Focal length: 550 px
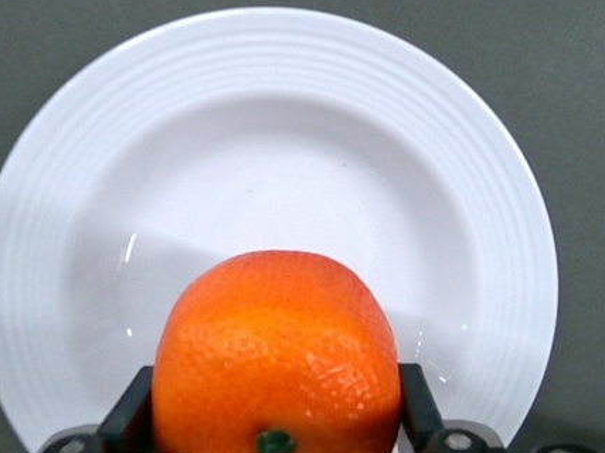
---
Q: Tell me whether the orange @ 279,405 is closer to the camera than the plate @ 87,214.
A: Yes.
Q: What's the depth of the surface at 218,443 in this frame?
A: Close to 4.8 in.
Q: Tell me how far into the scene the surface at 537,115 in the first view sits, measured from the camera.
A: Maybe 9.1 in.
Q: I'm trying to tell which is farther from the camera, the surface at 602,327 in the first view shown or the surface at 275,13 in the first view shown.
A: The surface at 602,327 in the first view shown is the more distant one.
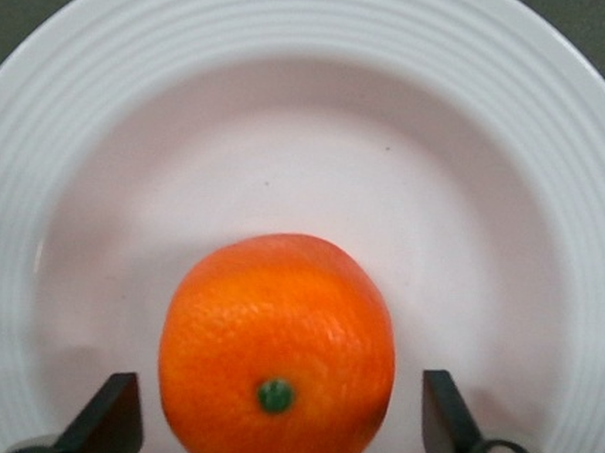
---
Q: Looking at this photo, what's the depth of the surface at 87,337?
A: About 7.1 in from the camera.
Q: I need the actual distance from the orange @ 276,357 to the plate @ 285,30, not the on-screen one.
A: They're about 3.5 in apart.
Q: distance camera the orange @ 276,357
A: It's roughly 5.1 in from the lens.
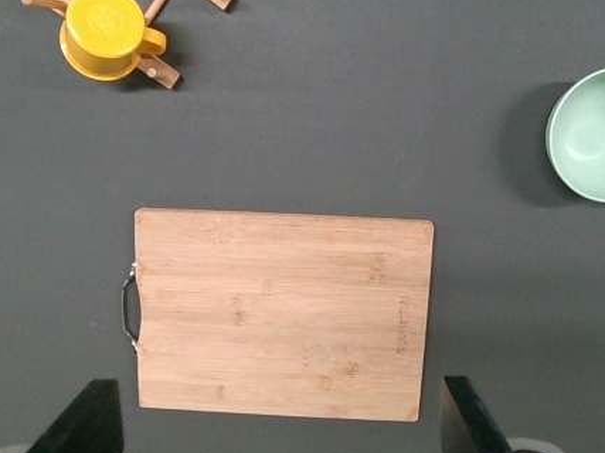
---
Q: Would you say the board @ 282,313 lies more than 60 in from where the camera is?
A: No.
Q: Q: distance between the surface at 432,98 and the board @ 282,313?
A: They're about 11.4 in apart.
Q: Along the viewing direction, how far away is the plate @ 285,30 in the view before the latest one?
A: Maybe 6.0 in.
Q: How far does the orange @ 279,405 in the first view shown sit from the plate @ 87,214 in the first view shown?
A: It comes to 5.1 in.
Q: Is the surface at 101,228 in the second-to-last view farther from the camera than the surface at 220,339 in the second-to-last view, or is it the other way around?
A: The farther one is the surface at 101,228 in the second-to-last view.
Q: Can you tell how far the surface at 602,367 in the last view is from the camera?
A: Around 25.0 in.
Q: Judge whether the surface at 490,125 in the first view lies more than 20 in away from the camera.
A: No.
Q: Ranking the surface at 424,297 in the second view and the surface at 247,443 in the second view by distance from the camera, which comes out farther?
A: The surface at 424,297 in the second view lies farther out.
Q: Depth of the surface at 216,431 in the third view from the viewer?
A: About 26.5 in from the camera.
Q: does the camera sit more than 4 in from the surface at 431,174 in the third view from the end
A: Yes.
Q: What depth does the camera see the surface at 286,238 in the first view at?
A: Looks like 9.2 in.
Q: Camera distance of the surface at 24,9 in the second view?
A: Approximately 7.2 in.
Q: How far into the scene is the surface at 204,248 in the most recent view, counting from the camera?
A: It's about 24.3 in away.
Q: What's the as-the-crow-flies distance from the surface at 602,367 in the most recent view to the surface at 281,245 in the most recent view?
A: My estimate is 15.8 in.
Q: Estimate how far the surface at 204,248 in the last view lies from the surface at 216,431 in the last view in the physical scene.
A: I'd say 9.0 in.
